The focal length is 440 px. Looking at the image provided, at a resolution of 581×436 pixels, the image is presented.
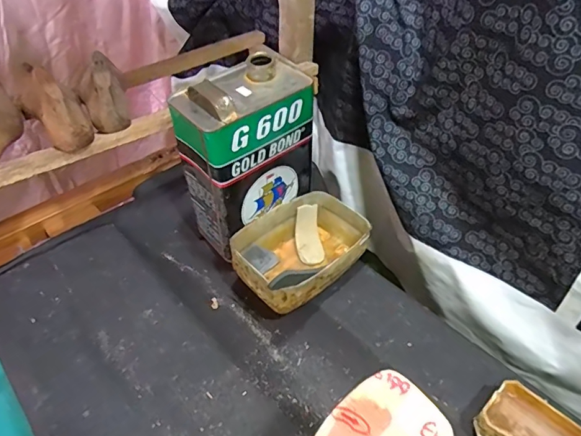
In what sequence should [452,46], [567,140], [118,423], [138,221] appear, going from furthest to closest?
[138,221] → [452,46] → [567,140] → [118,423]

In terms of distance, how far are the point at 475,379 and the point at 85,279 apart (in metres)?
0.526

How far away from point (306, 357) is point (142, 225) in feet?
1.129

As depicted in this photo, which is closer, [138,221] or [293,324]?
[293,324]

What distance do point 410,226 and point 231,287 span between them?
0.310m

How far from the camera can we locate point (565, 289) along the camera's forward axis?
0.621 meters

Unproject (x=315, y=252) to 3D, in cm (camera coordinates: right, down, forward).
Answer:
(3.5, 5.0, 64.3)

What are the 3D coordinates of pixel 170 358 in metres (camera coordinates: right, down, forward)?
(-0.149, 0.174, 0.531)

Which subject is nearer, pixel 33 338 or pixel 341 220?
pixel 33 338

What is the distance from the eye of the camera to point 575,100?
0.503 m

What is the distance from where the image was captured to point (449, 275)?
72.9cm

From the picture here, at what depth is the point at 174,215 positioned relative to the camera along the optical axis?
2.403 feet

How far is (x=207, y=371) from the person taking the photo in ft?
1.707

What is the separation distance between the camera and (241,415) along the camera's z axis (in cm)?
48.3

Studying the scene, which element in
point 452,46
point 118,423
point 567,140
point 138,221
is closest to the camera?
point 118,423

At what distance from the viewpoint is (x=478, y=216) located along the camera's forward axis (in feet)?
2.234

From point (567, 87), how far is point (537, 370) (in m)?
0.434

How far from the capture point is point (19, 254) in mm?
661

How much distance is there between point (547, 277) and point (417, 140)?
267mm

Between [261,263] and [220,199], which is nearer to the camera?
[220,199]

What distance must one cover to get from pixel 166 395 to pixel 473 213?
506 mm

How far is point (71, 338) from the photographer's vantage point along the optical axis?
54.5 cm

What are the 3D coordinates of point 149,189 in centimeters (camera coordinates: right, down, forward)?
(-25.0, -5.0, 76.0)
